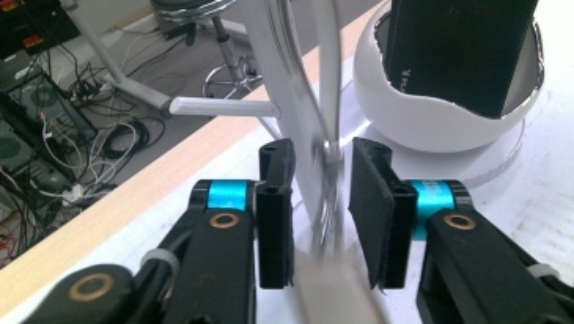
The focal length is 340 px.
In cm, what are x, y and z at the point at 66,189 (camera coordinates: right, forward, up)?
(-83.0, 129.4, -10.4)

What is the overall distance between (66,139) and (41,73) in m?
0.260

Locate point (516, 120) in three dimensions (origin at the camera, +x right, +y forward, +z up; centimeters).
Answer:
(15.8, 23.1, 2.9)

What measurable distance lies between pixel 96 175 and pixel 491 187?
4.570ft

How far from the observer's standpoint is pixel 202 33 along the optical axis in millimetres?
1908

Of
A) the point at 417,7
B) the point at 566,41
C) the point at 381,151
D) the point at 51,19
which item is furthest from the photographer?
the point at 51,19

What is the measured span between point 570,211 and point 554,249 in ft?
0.116

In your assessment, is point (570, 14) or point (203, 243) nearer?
point (203, 243)

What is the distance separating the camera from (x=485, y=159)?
264mm

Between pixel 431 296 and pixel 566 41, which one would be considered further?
pixel 566 41

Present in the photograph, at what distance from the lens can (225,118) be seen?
40.8 centimetres

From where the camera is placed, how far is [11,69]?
4.370 feet

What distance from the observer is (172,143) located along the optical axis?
135.7cm

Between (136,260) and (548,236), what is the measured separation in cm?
31.4

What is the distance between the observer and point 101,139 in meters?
1.442

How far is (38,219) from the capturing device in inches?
47.77

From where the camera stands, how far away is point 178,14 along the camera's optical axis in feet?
3.114

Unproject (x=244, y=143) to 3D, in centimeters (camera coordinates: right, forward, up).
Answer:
(-4.3, 35.0, 1.8)

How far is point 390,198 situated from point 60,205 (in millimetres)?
1464

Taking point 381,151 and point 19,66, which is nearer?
point 381,151

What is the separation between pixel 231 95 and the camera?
4.374ft

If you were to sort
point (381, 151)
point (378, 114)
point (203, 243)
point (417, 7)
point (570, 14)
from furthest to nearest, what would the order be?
point (570, 14)
point (378, 114)
point (417, 7)
point (381, 151)
point (203, 243)

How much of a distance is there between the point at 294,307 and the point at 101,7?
5.360ft
